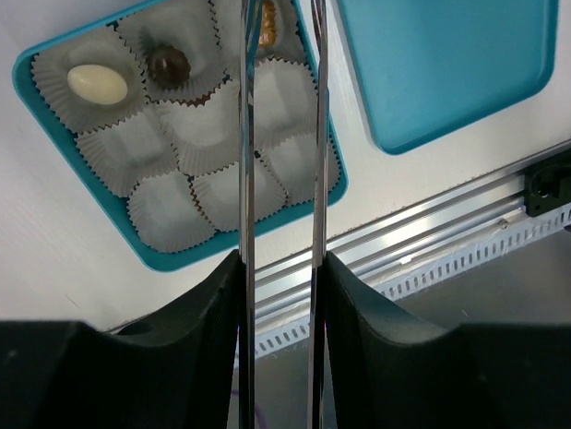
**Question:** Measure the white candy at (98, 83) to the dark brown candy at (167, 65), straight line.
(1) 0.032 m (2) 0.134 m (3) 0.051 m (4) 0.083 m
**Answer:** 3

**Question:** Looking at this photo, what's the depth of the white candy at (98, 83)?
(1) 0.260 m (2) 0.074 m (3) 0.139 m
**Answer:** 1

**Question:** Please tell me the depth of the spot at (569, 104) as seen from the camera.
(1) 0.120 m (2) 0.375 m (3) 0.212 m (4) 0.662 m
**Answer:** 2

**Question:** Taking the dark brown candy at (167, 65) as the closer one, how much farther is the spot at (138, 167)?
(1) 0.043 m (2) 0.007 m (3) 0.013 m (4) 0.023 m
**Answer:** 1

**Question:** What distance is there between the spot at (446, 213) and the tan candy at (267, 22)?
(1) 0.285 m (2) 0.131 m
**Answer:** 1

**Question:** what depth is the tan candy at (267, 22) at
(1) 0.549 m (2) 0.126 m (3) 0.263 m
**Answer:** 3

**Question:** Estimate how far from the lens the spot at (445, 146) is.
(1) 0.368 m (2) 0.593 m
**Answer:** 1

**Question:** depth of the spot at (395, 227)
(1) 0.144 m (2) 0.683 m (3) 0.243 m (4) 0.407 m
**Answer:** 4

